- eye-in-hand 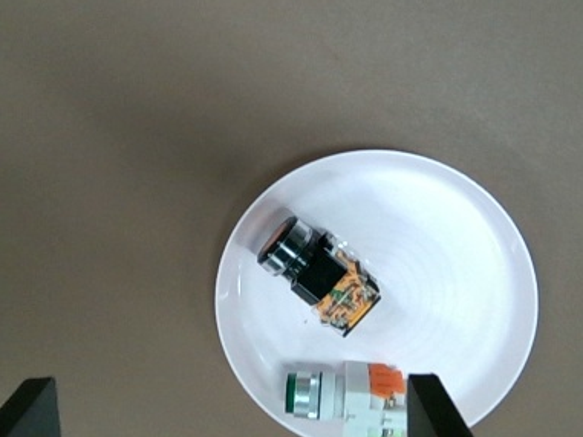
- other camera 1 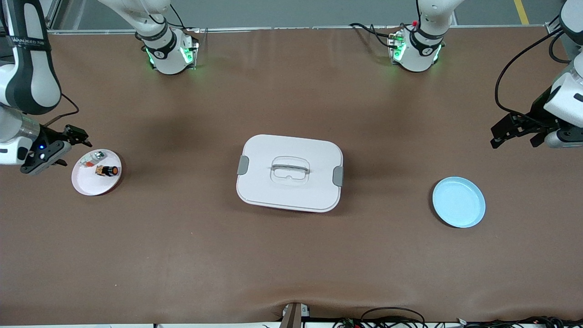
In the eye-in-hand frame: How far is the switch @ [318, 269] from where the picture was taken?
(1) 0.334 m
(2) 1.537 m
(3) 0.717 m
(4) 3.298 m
(1) 0.334 m
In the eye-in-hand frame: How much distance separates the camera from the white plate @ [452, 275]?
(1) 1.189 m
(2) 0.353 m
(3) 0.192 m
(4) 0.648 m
(2) 0.353 m
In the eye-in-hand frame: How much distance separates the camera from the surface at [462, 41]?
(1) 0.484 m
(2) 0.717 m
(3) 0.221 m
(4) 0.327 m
(4) 0.327 m
